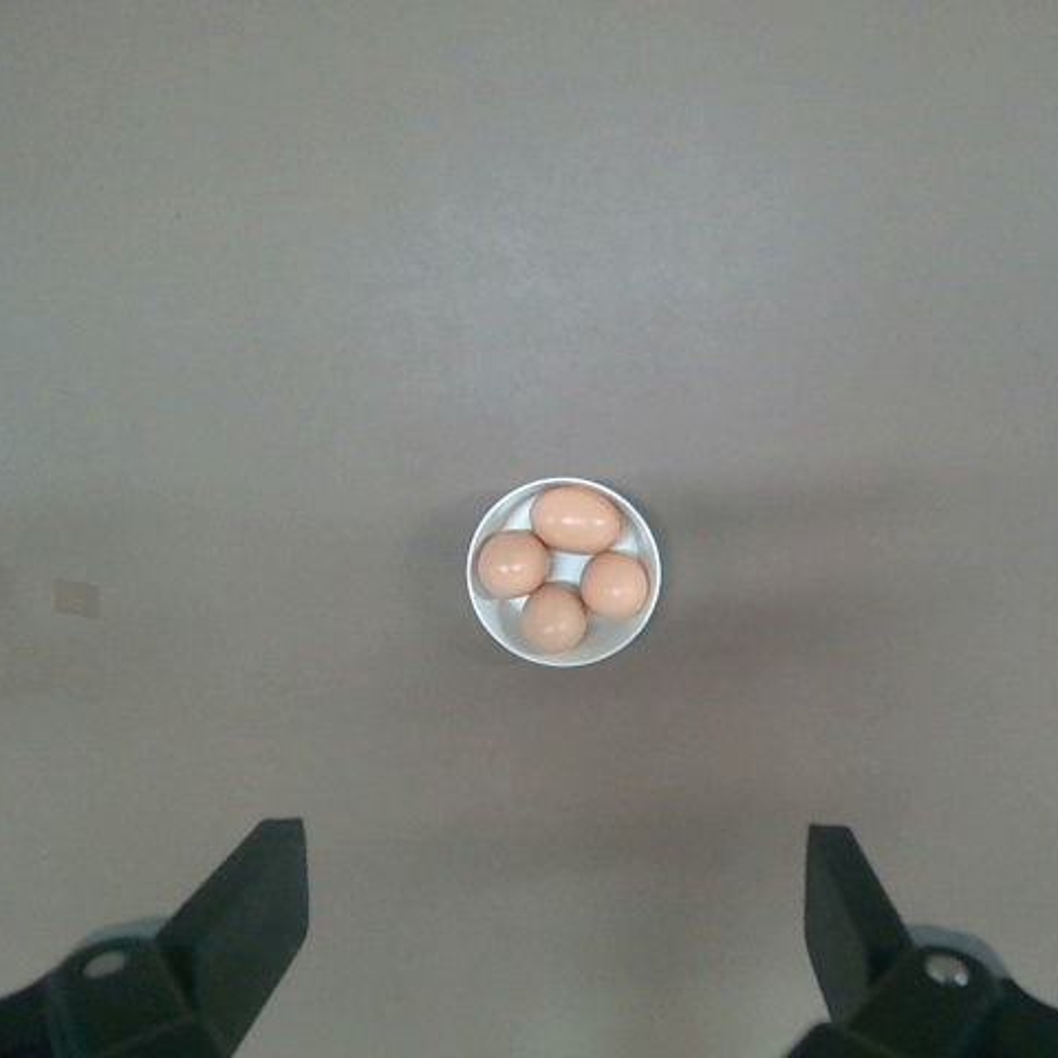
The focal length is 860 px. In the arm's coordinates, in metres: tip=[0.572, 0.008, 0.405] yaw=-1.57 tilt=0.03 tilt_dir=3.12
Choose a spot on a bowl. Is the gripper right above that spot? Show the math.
Bowl: at (607, 638)
Where the gripper would land: (597, 540)
Gap right in the picture ≈ 0.005 m
Gap up in the picture ≈ -0.064 m
Picture right, in the arm's axes = (cos(yaw), sin(yaw)) = (cos(-1.57), sin(-1.57)) = (0.001, -1.000)
Picture up, in the arm's axes = (-sin(yaw), cos(yaw)) = (1.000, 0.001)
Move = gap right × picture right + gap up × picture up = 0.005 × (0.001, -1.000) + (-0.064) × (1.000, 0.001) = (-0.064, -0.005) m
New position = tip + move = (0.572, 0.008) + (-0.064, -0.005) = (0.508, 0.003) m
Distance to move = √((-0.064)² + (-0.005)²) = 0.064 m
Lined up (within 0.02 m)? 0.064 ≥ 0.02, so no
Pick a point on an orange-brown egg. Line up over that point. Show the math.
Orange-brown egg: at (611, 583)
Where the gripper would land: (597, 540)
Gap right in the picture ≈ 0.008 m
Gap up in the picture ≈ -0.026 m
Picture right, in the arm's axes = (cos(yaw), sin(yaw)) = (cos(-1.57), sin(-1.57)) = (0.001, -1.000)
Picture up, in the arm's axes = (-sin(yaw), cos(yaw)) = (1.000, 0.001)
Move = gap right × picture right + gap up × picture up = 0.008 × (0.001, -1.000) + (-0.026) × (1.000, 0.001) = (-0.026, -0.008) m
New position = tip + move = (0.572, 0.008) + (-0.026, -0.008) = (0.546, 0.000) m
Distance to move = √((-0.026)² + (-0.008)²) = 0.027 m
Lined up before moving (within 0.02 m)? 0.027 ≥ 0.02, so no
